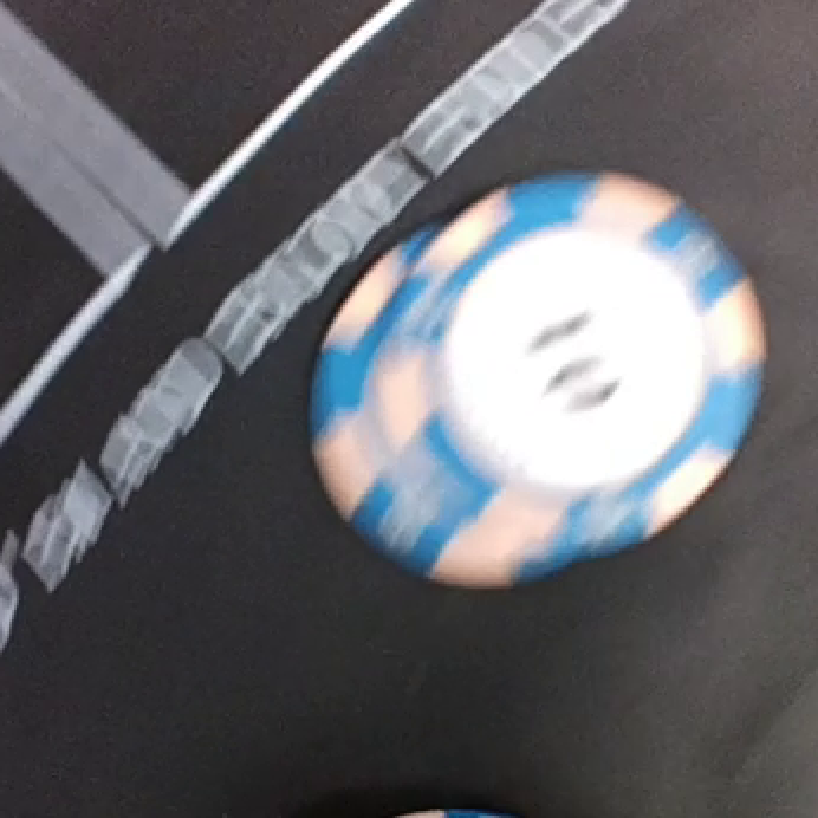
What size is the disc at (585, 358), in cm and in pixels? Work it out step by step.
True span ≈ 5.4 cm
Endpoints: (326, 488), (747, 277)
Span in the image = √((747 − 326)² + (488 − 277)²) = 471 px
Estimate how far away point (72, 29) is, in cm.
8.8
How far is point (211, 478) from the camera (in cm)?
9.2
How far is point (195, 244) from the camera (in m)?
0.090
